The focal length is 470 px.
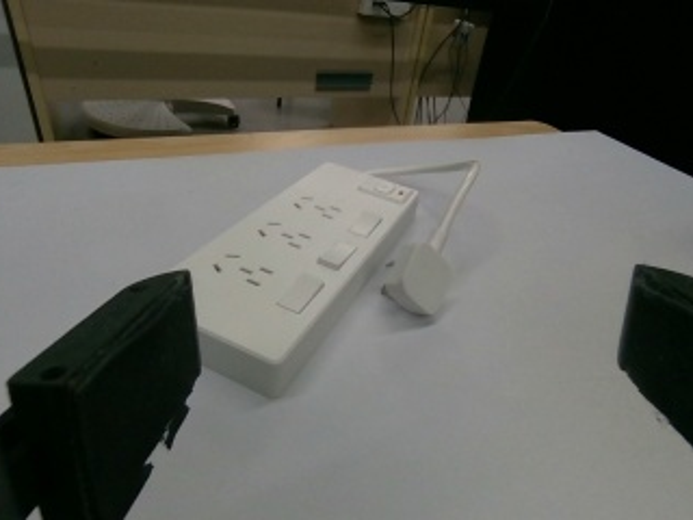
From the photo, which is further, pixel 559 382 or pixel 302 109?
pixel 302 109

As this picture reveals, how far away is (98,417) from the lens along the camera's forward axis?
0.06 m

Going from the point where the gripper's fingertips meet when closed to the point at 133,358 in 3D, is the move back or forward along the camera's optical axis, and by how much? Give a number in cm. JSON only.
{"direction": "back", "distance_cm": 4.3}

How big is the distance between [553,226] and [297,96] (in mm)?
1297

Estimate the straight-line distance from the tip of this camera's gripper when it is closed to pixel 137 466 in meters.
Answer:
0.07

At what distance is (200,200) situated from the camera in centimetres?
37.0

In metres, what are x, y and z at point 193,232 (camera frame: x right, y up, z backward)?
(-0.107, 0.019, -0.333)

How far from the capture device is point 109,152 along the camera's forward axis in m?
0.46

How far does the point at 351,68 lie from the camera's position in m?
1.57

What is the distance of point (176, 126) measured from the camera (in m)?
1.80

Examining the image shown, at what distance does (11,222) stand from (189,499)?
9.48 inches

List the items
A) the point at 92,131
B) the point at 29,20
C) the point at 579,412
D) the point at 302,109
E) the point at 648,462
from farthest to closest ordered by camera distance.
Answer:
1. the point at 302,109
2. the point at 92,131
3. the point at 29,20
4. the point at 579,412
5. the point at 648,462

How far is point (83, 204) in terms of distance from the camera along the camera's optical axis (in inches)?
13.53

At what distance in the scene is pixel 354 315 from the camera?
28.4 centimetres

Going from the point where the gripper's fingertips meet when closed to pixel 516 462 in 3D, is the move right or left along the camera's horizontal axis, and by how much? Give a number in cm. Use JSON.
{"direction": "right", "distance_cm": 6.6}

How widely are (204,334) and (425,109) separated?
1.70 m

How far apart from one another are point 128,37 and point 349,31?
647 millimetres

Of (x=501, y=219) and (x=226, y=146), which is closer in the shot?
(x=501, y=219)

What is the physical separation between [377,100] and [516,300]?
1655mm

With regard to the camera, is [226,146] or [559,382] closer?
[559,382]

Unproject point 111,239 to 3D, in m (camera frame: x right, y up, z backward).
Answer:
(-0.155, 0.014, -0.315)

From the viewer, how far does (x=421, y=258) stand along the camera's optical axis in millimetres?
275

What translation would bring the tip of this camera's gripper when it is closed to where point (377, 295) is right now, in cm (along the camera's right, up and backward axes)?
(0.7, -1.5, -18.9)

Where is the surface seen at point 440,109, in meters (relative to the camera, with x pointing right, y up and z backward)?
(0.361, 0.575, -1.786)

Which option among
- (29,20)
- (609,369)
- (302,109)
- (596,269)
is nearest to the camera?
(609,369)

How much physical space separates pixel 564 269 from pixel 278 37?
1317mm

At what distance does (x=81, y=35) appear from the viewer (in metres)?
1.23
